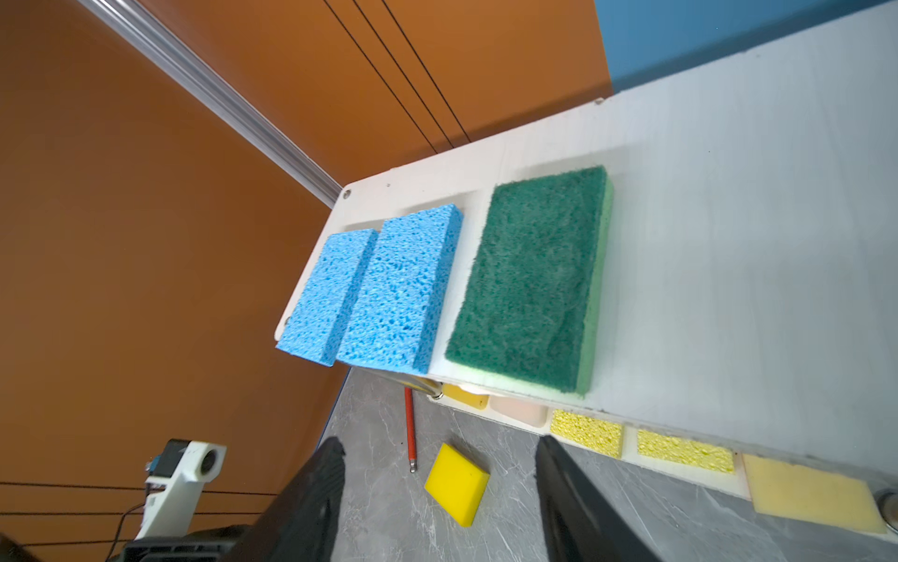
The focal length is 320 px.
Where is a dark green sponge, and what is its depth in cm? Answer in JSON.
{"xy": [528, 314], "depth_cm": 16.0}
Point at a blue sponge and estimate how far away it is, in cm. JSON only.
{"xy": [391, 330], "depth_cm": 21.7}
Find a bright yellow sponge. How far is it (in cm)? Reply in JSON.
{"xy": [456, 481], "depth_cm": 48.2}
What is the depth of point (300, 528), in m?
0.07
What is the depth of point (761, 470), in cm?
27.8
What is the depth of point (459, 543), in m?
0.46
